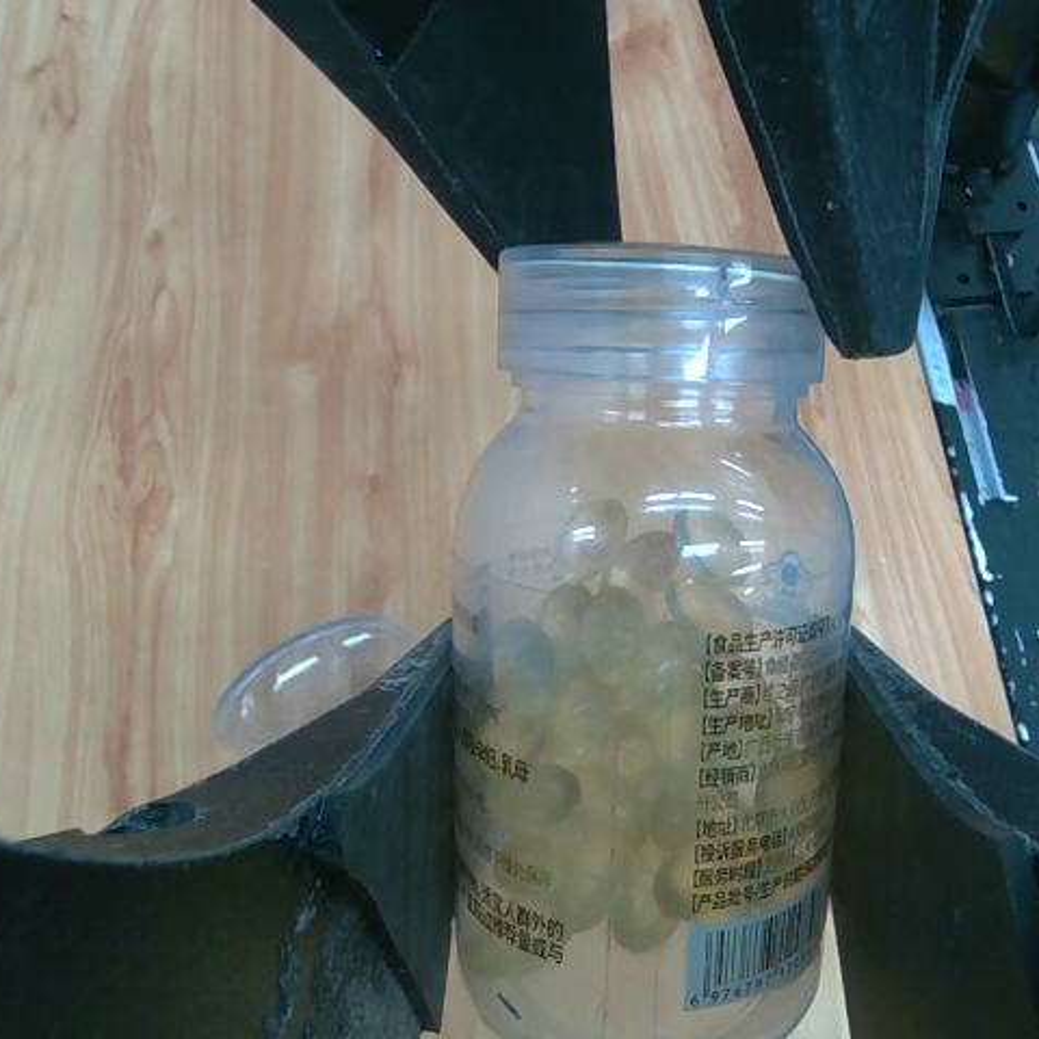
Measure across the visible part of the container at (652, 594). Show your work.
Actual span ~ 4.5 cm
Opposite edges: (455, 639), (845, 644)
Span in the image = sqrt((845 - 455)**2 + (644 - 639)**2) = 390 px
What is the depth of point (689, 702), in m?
0.10
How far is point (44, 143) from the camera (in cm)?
49.0
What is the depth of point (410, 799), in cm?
9.6
